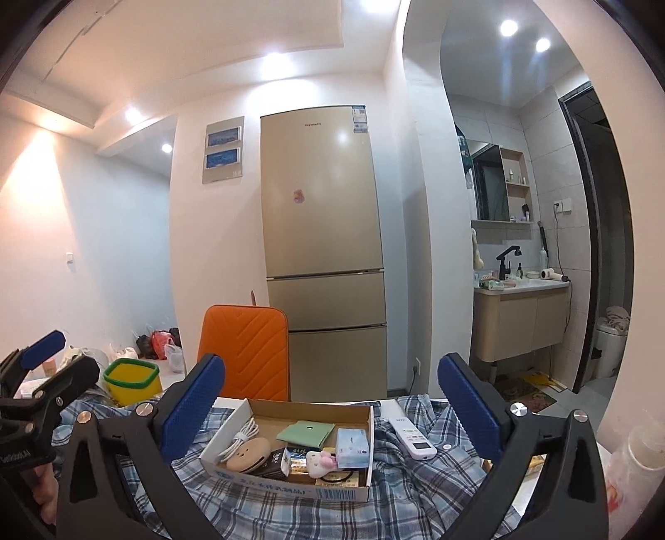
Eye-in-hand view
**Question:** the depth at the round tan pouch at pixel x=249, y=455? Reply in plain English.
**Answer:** In this image, the depth of the round tan pouch at pixel x=249, y=455 is roughly 287mm.

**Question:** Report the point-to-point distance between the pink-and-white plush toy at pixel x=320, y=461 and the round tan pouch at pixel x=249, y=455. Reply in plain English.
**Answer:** Measured in 3D, the distance from the pink-and-white plush toy at pixel x=320, y=461 to the round tan pouch at pixel x=249, y=455 is 104mm.

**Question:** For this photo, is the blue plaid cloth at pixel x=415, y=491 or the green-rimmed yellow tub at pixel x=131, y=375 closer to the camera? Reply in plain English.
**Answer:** In this photo, of the blue plaid cloth at pixel x=415, y=491 and the green-rimmed yellow tub at pixel x=131, y=375, the one closer to the camera is the blue plaid cloth.

